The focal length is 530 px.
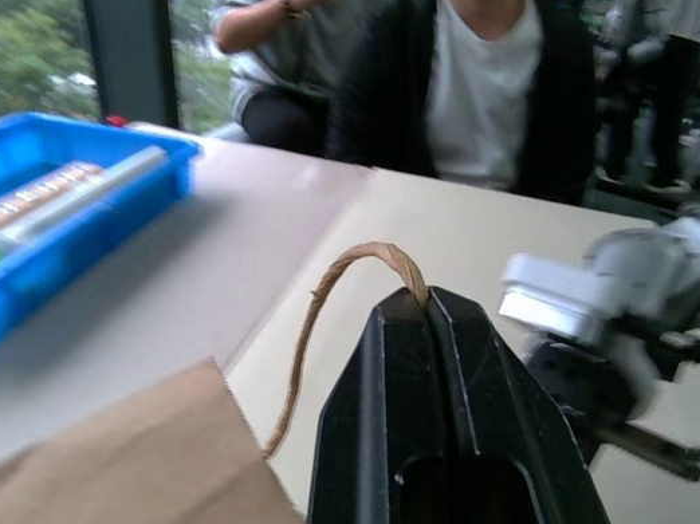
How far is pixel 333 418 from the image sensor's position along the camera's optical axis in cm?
6.7

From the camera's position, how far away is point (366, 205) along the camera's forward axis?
66.4 centimetres

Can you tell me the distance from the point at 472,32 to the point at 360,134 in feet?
0.814

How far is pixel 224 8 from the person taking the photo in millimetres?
1227

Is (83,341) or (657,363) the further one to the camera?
(83,341)

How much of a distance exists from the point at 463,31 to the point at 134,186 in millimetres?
602

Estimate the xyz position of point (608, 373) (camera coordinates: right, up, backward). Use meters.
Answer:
(0.115, -0.050, -0.231)

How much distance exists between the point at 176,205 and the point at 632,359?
0.512 m

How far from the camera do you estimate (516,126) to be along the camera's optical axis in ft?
2.994

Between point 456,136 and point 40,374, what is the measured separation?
0.742 m

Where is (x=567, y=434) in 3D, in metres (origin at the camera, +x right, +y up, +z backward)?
(0.027, -0.022, -0.065)

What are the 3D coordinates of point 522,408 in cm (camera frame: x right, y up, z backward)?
(2.1, -1.8, -6.4)

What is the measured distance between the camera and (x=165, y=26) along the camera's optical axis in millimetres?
1275

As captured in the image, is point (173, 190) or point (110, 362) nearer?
point (110, 362)

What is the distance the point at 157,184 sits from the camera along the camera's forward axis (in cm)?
57.0

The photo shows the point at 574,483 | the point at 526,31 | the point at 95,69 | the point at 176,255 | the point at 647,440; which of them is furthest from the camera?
the point at 95,69

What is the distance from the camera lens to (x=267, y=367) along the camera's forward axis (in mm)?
402

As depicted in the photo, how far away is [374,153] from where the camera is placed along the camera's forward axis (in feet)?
3.129

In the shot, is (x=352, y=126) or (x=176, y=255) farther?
(x=352, y=126)

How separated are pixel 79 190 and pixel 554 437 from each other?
51.3cm

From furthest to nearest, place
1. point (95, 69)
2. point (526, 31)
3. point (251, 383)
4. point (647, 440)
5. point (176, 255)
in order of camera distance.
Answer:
point (95, 69) → point (526, 31) → point (176, 255) → point (251, 383) → point (647, 440)

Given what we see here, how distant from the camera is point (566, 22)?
34.84 inches

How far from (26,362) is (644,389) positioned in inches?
15.76
